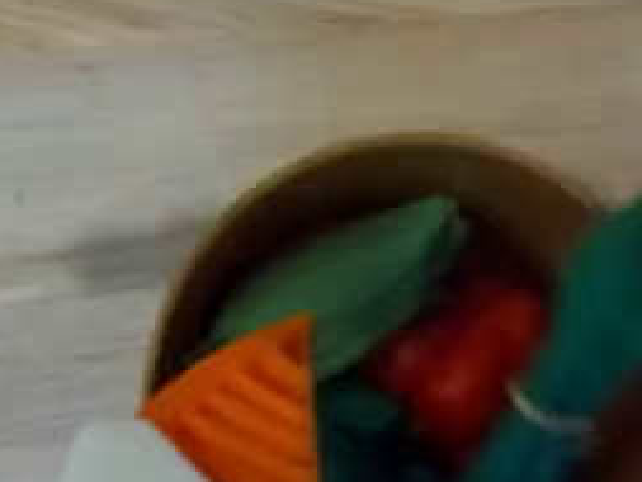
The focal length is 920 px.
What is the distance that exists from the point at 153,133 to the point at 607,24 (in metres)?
0.172

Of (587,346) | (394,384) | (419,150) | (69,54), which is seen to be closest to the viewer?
(587,346)

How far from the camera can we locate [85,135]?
0.332 metres

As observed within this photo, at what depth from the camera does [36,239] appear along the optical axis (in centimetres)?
32.5

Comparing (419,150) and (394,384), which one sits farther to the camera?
(394,384)

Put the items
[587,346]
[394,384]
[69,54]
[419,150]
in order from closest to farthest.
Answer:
[587,346]
[419,150]
[394,384]
[69,54]

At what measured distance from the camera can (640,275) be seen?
220mm

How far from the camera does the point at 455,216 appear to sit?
0.894ft

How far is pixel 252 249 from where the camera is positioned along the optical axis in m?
0.250

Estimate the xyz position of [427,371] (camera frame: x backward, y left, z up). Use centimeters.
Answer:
(-26.3, -3.1, -3.8)

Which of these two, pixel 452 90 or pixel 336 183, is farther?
pixel 452 90

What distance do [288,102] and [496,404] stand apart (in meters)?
0.138

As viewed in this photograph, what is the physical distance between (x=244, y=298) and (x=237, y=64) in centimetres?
12.2

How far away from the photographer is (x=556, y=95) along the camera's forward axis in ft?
1.130

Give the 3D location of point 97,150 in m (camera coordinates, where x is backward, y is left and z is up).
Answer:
(-0.331, 0.080, 0.032)

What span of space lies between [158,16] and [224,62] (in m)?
0.029

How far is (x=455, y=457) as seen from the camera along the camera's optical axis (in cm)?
26.2

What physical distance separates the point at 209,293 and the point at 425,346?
0.220 feet

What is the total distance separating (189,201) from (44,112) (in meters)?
0.060

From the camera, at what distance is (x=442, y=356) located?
0.868 feet

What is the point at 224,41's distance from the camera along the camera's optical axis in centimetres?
34.0

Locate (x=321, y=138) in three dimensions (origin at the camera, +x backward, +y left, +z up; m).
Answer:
(-0.337, 0.000, 0.037)
